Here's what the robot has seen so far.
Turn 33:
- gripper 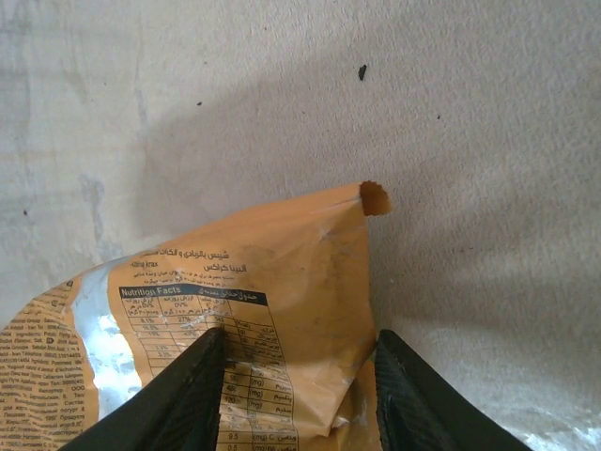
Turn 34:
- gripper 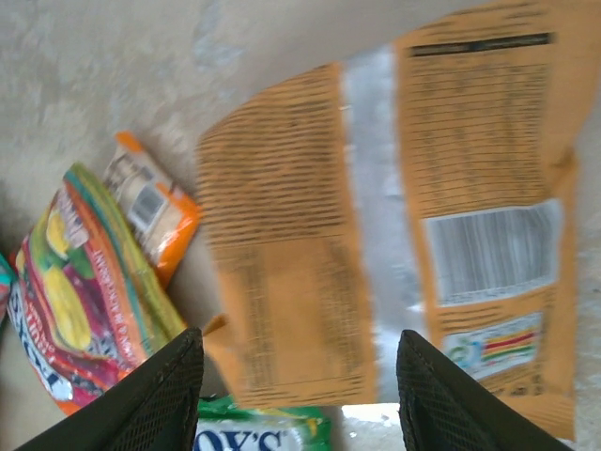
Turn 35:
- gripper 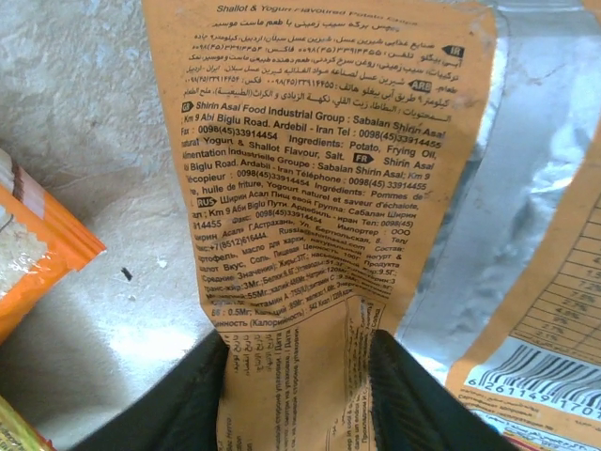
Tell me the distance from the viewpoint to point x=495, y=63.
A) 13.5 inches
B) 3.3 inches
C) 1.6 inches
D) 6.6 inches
B
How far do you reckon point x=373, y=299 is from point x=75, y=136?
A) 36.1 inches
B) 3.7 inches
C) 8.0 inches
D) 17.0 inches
B
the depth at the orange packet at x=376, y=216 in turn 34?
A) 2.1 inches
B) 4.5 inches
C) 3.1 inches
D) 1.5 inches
B
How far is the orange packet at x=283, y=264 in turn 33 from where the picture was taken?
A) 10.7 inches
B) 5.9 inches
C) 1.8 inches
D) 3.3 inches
D
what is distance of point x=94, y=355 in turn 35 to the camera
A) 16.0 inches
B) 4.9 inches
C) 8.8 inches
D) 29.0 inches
B
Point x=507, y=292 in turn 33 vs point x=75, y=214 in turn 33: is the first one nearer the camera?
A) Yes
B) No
A
